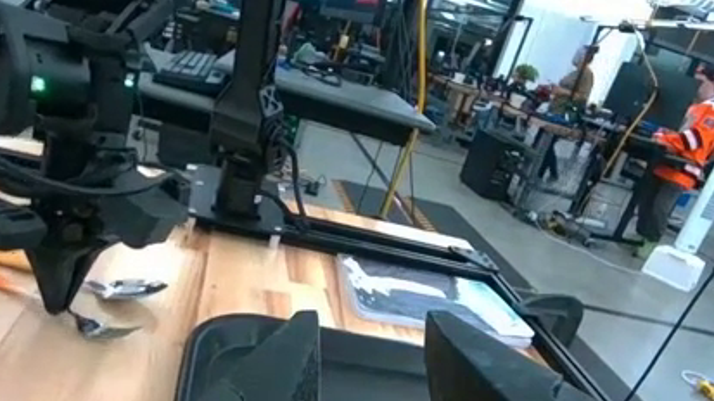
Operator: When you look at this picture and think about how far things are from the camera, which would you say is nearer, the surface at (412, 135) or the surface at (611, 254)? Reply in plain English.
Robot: The surface at (412, 135) and the surface at (611, 254) differ in depth, and the closer of them is the surface at (412, 135).
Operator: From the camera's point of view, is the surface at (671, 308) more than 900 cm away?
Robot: Nope.
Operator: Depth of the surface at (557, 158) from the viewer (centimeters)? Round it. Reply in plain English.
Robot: From the look of it, the surface at (557, 158) is 536 cm from the camera.
